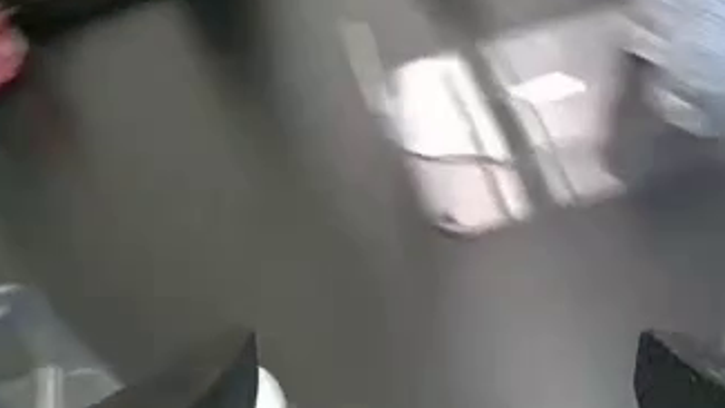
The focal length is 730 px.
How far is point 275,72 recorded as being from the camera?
22.76 inches

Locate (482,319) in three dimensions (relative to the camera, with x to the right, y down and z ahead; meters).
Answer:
(0.074, 0.072, 0.446)

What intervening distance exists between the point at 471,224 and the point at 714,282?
152mm

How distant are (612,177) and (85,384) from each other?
1.214 ft

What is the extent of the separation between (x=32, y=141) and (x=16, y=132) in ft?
0.07

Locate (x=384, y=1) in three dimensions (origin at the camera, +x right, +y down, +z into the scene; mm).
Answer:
(18, -164, 598)

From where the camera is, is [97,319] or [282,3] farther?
[282,3]

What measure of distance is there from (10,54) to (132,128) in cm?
13.2

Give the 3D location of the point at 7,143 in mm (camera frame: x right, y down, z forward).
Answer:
(-284, -48, 589)

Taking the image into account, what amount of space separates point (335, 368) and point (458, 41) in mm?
270

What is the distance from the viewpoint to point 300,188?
0.52 meters

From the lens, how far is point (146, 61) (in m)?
0.61

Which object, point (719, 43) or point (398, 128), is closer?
point (719, 43)

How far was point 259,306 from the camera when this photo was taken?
1.562 ft

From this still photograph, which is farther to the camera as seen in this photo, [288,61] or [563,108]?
[288,61]

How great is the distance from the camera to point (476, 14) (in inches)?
22.58

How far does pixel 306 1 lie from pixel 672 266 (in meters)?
0.36

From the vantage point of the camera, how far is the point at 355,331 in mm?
456

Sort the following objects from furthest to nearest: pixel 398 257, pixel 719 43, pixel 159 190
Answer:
pixel 159 190 > pixel 398 257 > pixel 719 43

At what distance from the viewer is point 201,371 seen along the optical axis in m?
0.09

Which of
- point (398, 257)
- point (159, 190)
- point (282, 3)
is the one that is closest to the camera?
point (398, 257)

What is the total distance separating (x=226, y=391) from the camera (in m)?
0.09

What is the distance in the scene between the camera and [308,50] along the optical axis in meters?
0.58
